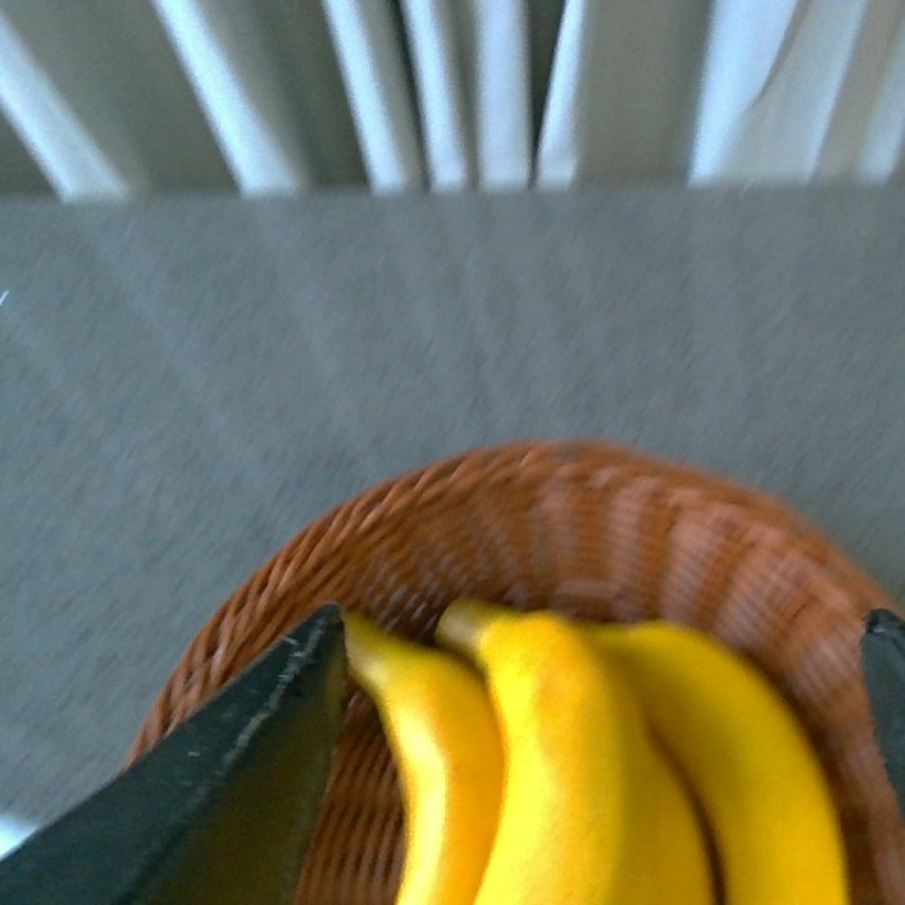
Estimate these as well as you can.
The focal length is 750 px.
Operator: What is the fingertip distance to the wicker basket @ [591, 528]?
Robot: 175 millimetres
Operator: In gripper coordinates, how is the yellow banana @ [432, 698] offset from the fingertips?
Robot: left: 43 millimetres, down: 113 millimetres, forward: 91 millimetres
